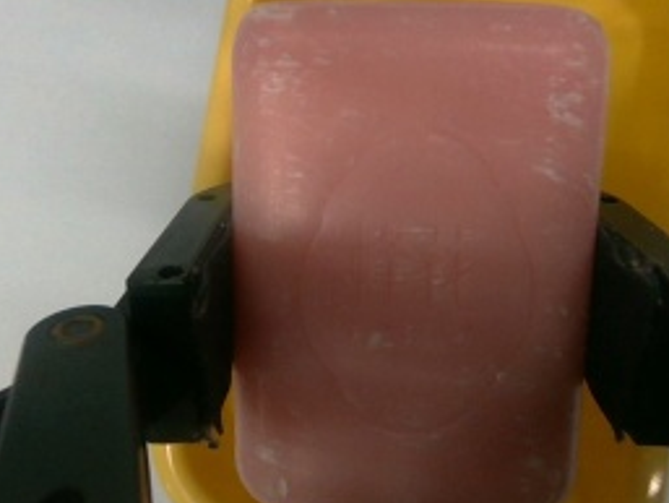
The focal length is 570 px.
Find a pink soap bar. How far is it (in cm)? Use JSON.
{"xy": [417, 131], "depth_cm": 6.5}
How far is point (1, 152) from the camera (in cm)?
15.0
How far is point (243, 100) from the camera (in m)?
0.07
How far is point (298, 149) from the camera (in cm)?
6.6
